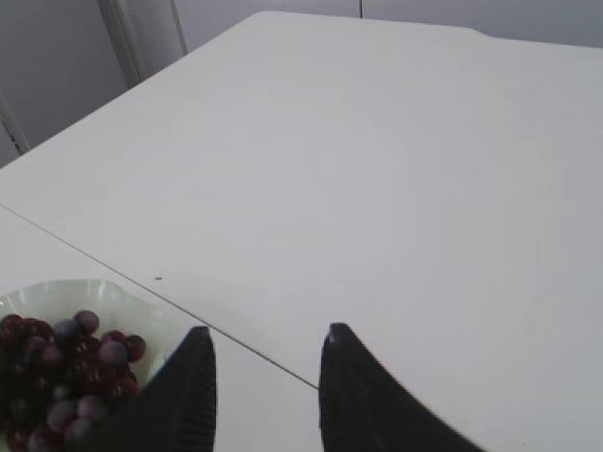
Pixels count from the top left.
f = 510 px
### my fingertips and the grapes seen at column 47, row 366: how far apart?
277 millimeters.

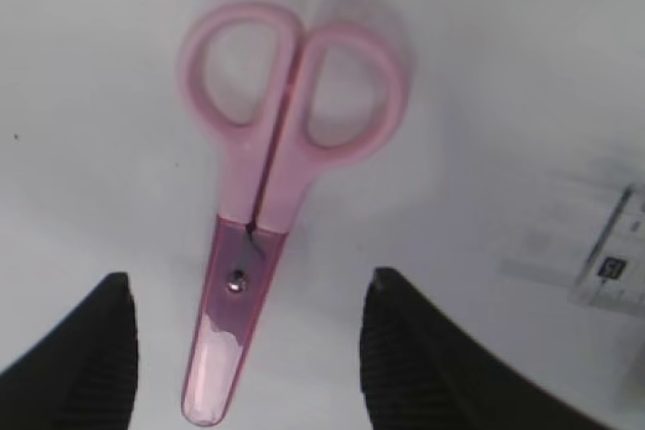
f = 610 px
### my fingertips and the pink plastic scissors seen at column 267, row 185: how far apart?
39 millimeters.

